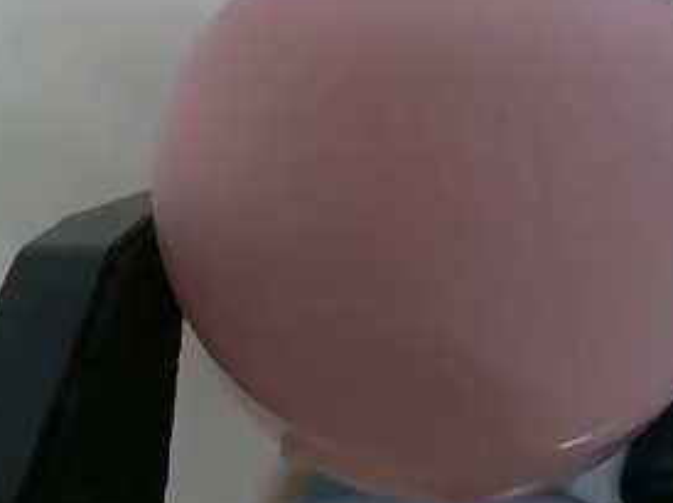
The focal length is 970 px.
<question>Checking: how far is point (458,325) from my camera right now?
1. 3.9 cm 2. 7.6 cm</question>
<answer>2</answer>
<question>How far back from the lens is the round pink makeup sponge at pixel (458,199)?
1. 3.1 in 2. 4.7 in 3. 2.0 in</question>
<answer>1</answer>
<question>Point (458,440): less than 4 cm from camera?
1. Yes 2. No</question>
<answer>2</answer>
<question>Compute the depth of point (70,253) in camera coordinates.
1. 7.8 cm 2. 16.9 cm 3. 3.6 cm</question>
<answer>1</answer>
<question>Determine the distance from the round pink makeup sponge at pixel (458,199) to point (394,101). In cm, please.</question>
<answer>1.0 cm</answer>
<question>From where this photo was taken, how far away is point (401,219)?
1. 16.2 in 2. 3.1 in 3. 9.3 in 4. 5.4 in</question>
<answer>2</answer>
